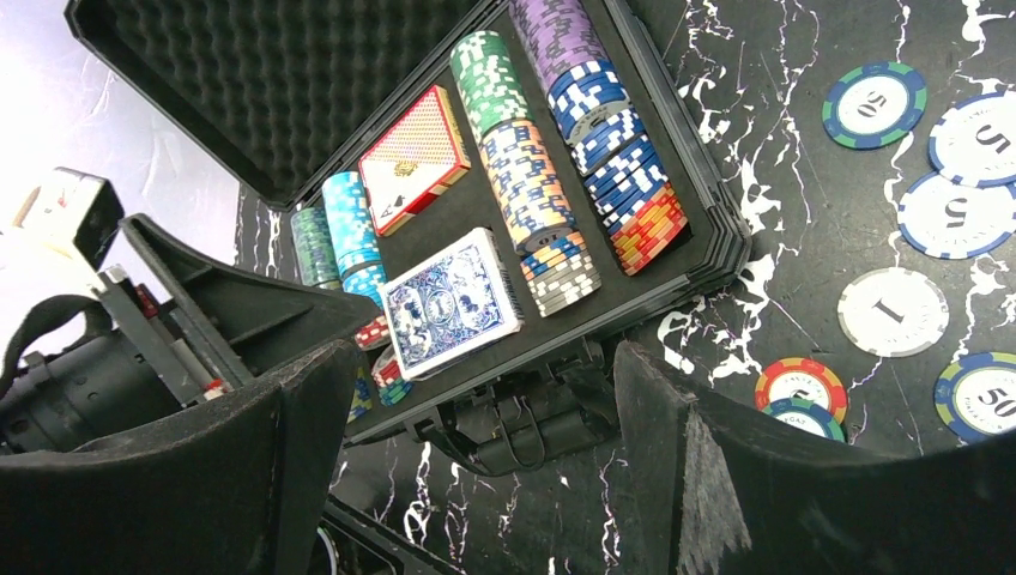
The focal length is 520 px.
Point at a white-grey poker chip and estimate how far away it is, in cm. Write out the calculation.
Location: (894, 306)
Endpoints: (893, 267), (893, 356)
Size in the image = 356 - 267 = 89 px
Actual size ≈ 3.9 cm
Distance from the camera = focal length × actual size / size in the image = 520 × 3.9 / 89 = 22.8 cm
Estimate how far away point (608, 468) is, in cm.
31.7
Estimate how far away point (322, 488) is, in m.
0.124
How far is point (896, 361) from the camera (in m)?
0.231
